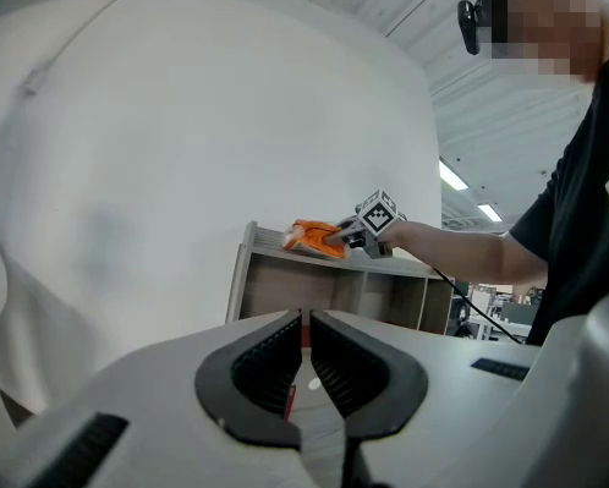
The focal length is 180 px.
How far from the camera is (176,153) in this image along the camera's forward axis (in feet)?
1.318

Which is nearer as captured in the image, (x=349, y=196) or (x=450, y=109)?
(x=349, y=196)

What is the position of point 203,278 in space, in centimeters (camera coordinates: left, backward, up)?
(26.1, -44.7, -9.4)

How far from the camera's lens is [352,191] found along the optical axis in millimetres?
628

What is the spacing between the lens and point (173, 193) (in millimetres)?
407

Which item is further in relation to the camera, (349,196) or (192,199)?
(349,196)

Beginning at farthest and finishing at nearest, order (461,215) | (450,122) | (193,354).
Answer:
(461,215), (450,122), (193,354)

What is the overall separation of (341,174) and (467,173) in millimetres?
3143

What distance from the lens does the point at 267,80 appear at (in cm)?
48.8

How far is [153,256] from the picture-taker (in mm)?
393

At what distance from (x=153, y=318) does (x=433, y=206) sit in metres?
1.242

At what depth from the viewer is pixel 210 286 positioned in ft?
1.492

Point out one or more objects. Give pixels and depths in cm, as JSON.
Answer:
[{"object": "pack", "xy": [313, 237], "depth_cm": 47.5}]

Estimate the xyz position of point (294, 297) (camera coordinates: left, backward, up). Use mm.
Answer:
(31, -550, -162)

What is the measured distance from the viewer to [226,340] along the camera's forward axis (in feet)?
0.256

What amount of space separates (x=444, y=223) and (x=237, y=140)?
577.4 centimetres

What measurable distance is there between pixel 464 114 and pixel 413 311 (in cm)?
215.4

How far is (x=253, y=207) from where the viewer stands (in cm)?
49.3
